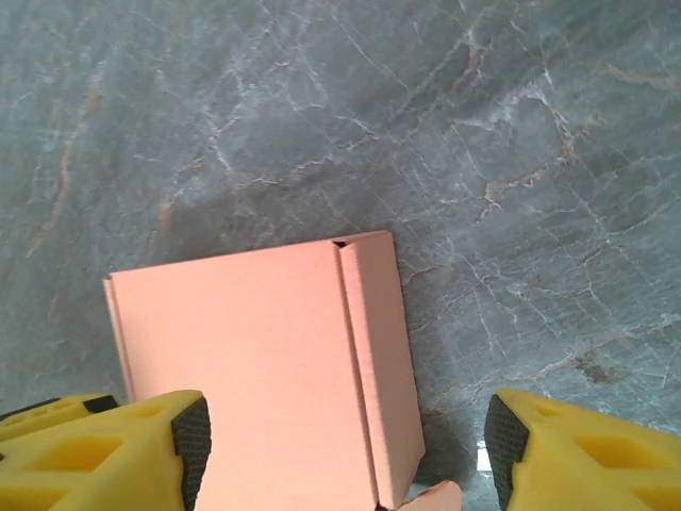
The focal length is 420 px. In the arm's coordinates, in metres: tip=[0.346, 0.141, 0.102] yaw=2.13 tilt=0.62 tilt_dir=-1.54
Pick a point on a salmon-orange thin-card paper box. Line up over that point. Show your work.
Salmon-orange thin-card paper box: at (289, 334)
Going straight down, the gripper lands at: (462, 308)
Error right in the image ≈ -0.056 m
Error up in the image ≈ -0.008 m
Image right, in the arm's axes = (cos(yaw), sin(yaw)) = (cos(2.13), sin(2.13)) = (-0.531, 0.848)
Image up, in the arm's axes = (-sin(yaw), cos(yaw)) = (-0.848, -0.531)
Move = error right × image right + error up × image up = -0.056 × (-0.531, 0.848) + (-0.008) × (-0.848, -0.531) = (0.037, -0.043) m
New position = tip + move = (0.346, 0.141) + (0.037, -0.043) = (0.383, 0.098) m
Length of the move = √(0.037² + (-0.043)²) = 0.057 m
Lined up already (within 0.02 m)? 0.057 ≥ 0.02, so no
